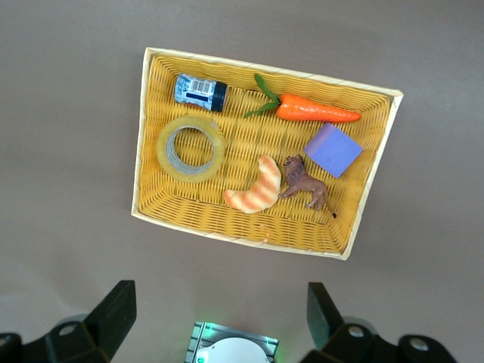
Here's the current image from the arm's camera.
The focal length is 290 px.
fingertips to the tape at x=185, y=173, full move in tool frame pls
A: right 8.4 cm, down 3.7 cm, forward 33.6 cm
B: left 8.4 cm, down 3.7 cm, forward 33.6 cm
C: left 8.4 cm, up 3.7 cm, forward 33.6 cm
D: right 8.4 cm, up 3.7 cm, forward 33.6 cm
C
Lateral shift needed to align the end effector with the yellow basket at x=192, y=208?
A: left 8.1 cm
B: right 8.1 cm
A
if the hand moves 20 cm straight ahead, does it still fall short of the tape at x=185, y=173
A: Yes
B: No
A
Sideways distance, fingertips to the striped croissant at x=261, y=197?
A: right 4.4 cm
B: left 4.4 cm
A
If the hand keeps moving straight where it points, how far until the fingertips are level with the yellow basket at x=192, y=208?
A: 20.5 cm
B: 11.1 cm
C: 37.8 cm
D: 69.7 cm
C
